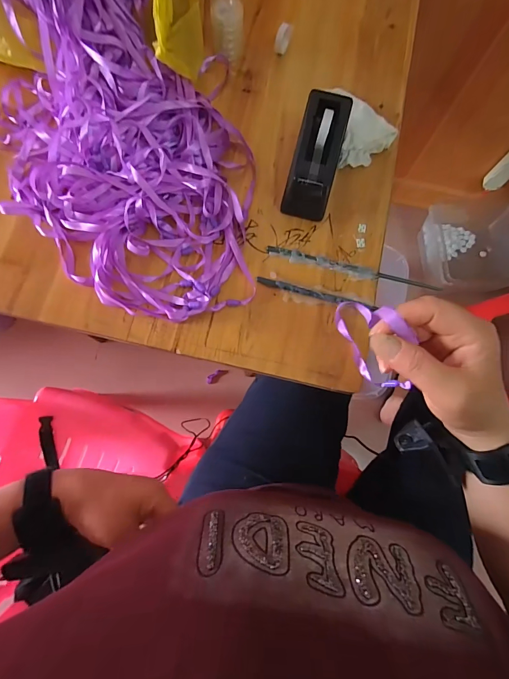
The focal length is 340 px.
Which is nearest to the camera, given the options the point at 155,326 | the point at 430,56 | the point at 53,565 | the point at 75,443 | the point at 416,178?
the point at 53,565

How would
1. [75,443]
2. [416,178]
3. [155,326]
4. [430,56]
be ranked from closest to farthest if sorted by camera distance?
1. [155,326]
2. [75,443]
3. [430,56]
4. [416,178]

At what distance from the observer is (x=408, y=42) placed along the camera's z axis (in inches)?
22.06

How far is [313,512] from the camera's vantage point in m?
0.268

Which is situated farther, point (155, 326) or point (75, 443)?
point (75, 443)

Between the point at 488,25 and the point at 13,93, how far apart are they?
1.003 metres

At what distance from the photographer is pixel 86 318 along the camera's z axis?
16.75 inches

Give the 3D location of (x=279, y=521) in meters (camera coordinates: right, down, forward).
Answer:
(0.019, 0.135, 0.250)

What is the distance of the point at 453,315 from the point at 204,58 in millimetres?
551

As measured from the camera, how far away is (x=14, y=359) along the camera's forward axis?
4.081 ft

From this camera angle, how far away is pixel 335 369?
42.9 centimetres

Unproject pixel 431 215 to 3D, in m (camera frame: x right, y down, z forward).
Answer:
(0.619, -0.433, 1.173)

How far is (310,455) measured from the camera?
0.569 metres

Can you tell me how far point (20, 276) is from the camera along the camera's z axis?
0.433m

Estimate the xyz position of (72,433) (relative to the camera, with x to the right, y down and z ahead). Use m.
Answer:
(-0.434, 0.225, 0.803)

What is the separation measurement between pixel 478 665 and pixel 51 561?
347 millimetres

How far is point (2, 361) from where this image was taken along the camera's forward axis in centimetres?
123.8

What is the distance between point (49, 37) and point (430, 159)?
1.088 meters

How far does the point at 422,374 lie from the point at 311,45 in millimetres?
597

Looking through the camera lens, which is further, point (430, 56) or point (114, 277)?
point (430, 56)

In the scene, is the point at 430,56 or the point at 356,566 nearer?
the point at 356,566

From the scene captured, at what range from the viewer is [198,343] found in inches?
16.69

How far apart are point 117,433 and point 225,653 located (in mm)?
716
